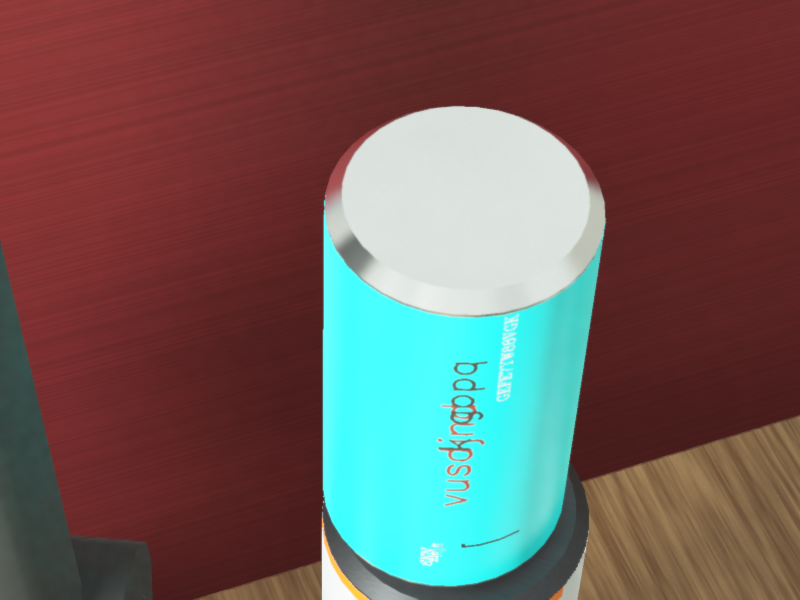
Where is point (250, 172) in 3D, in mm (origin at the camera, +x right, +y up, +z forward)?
(-61, 52, 890)

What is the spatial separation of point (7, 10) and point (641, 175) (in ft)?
1.08

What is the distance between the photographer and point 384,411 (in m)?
0.53

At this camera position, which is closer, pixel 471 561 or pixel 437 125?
pixel 437 125

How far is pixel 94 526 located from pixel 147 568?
33.1 cm

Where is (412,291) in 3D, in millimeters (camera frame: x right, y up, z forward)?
(3, 2, 491)

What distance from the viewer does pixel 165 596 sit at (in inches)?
43.50

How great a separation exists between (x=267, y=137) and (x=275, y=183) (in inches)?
1.12

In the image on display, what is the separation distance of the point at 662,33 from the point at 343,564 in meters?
0.40

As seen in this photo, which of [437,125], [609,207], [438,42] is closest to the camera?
[437,125]

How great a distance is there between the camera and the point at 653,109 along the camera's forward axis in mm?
956

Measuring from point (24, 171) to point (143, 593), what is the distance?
0.682 feet

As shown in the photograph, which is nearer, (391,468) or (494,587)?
(391,468)

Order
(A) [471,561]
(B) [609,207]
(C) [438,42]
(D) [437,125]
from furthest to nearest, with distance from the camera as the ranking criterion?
1. (B) [609,207]
2. (C) [438,42]
3. (A) [471,561]
4. (D) [437,125]

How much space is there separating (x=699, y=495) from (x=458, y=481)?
0.39 m

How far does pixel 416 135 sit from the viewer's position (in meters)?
0.52

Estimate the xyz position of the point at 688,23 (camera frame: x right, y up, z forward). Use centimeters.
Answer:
(12.2, 11.7, 92.1)

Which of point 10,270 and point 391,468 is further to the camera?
point 10,270

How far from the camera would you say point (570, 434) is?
56.0 centimetres

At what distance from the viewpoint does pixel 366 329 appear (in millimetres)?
508

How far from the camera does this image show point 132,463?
1010 millimetres

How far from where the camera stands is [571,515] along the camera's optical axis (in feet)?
1.96

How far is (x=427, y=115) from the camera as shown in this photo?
52.4 cm
